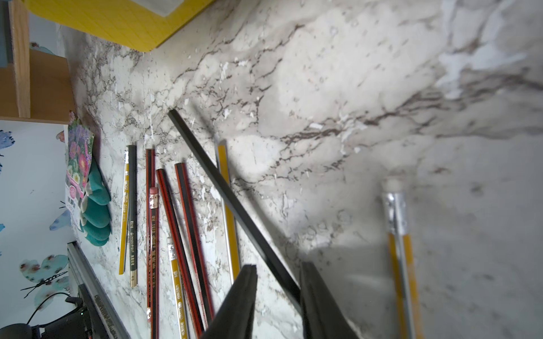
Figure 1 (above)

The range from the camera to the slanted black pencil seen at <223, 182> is one hundred nineteen millimetres.
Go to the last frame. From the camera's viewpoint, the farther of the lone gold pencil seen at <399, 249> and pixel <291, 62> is pixel <291, 62>.
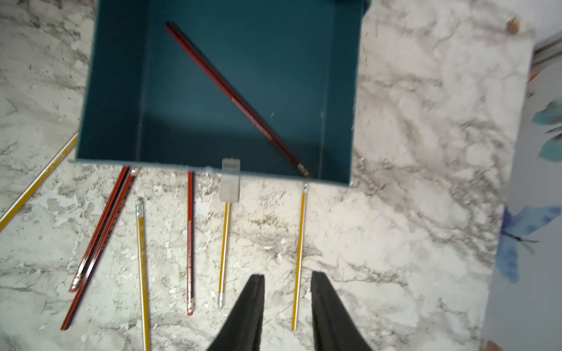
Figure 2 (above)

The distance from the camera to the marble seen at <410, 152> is three hundred thirteen millimetres.
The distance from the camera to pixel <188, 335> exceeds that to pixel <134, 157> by sixty-six millimetres.
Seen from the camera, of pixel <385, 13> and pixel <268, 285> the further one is pixel <385, 13>.
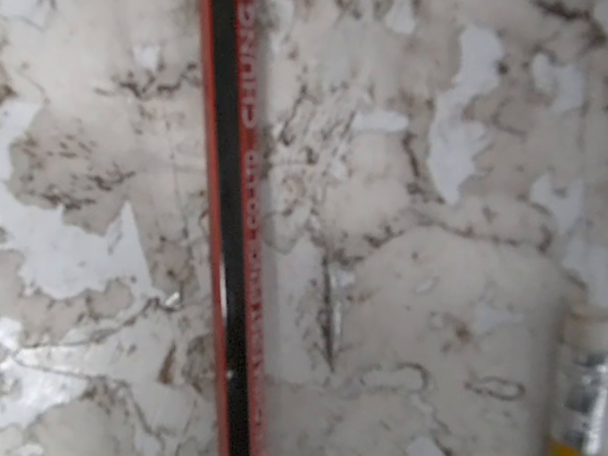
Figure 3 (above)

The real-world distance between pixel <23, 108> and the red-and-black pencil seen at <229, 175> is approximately thirty-one millimetres.
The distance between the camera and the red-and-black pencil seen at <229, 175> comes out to eighty-three millimetres.
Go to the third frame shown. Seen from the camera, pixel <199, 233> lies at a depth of eighty-nine millimetres.
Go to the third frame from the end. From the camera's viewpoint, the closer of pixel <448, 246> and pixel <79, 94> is pixel <448, 246>.
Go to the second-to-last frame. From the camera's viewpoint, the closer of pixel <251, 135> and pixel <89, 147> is pixel <89, 147>.
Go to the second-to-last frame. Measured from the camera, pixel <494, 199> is three hundred thirty-six millimetres away.
